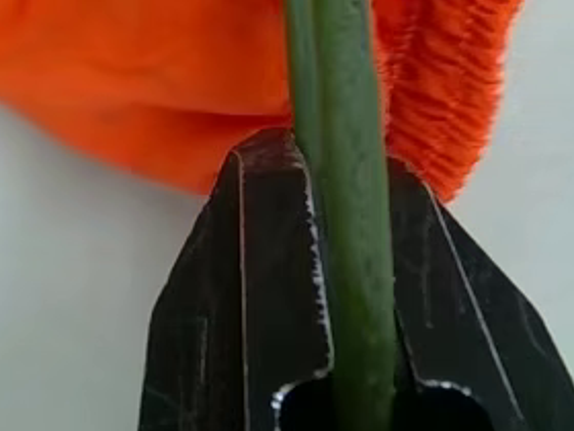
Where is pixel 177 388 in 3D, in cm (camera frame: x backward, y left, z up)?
(-6.0, 0.8, -1.2)

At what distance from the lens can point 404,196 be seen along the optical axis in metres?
0.070

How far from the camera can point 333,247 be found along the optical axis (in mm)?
66

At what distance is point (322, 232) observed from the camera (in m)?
0.068

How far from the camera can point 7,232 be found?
0.593 feet

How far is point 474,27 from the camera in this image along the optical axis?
0.110 metres

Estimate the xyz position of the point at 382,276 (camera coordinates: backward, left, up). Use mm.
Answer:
(-65, -7, -5)

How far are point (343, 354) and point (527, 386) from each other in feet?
0.044

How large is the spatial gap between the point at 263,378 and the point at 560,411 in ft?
0.069

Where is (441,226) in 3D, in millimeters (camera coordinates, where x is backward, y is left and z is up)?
(-69, -13, -1)

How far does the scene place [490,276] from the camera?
0.222ft

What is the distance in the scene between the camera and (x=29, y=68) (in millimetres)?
167

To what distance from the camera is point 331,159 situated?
68 millimetres

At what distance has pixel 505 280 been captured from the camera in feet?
0.222
